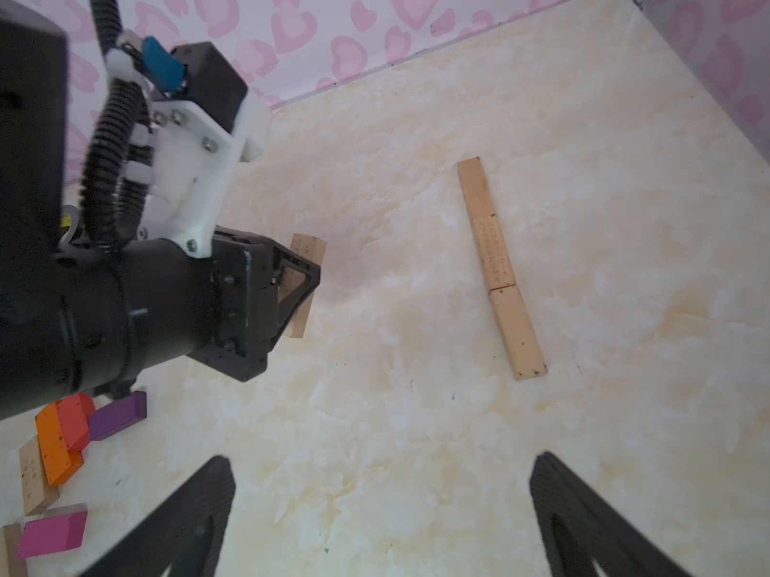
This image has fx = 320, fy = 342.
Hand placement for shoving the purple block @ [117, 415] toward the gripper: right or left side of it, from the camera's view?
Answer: left
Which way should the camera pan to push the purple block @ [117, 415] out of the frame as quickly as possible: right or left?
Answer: right
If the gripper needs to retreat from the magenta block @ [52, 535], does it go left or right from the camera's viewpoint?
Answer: right
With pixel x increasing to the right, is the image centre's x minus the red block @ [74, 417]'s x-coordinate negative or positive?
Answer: positive
